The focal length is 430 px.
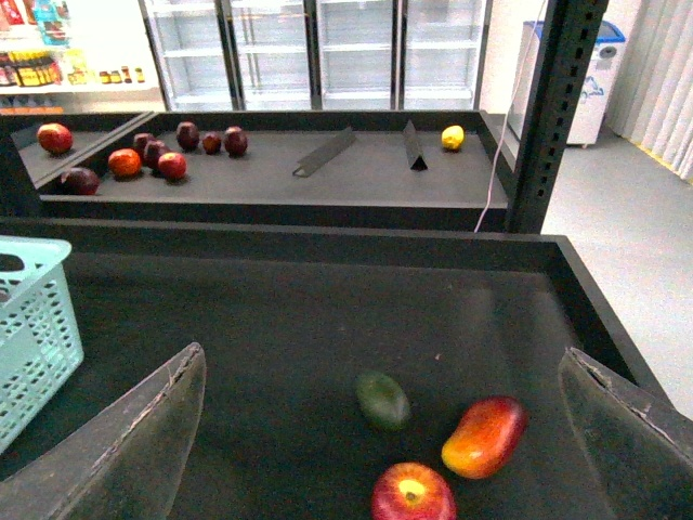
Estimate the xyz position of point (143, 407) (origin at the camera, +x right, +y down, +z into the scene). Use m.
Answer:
(-0.036, 0.025, 0.075)

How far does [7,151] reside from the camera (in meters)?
0.889

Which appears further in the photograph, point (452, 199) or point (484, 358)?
point (452, 199)

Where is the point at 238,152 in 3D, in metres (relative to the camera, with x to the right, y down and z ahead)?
(-0.340, -0.356, 1.357)

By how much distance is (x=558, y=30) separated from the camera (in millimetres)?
629

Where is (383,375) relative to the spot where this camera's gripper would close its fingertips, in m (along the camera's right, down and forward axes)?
(0.040, 0.119, 0.454)

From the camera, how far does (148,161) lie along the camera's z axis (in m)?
1.280

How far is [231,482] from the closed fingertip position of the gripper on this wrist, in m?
0.466

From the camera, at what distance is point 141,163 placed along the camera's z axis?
130.7cm

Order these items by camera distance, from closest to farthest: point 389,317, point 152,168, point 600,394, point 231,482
point 600,394 → point 231,482 → point 389,317 → point 152,168

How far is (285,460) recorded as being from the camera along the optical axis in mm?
504

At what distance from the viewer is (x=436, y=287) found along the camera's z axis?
30.61 inches

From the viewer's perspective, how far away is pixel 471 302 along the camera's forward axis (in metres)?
0.738

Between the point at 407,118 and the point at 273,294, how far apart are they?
3.172 ft

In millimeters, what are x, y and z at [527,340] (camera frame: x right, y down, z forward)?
(279, 116, 661)

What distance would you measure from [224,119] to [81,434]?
64.34 inches

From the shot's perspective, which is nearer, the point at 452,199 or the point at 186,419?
the point at 186,419

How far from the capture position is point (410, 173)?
120.0cm

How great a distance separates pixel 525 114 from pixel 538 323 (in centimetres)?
35.4

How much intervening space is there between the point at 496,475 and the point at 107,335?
59.2 cm

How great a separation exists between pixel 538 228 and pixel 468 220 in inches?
5.38

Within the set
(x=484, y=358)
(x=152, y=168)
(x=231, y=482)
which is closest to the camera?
(x=231, y=482)

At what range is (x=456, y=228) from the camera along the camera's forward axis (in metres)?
0.890

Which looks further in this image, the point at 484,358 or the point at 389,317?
the point at 389,317

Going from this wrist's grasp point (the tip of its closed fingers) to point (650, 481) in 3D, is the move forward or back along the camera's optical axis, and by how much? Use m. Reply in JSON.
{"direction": "back", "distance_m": 0.026}

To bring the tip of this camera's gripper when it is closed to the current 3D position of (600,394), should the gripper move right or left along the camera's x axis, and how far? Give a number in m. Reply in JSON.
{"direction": "right", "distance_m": 0.043}
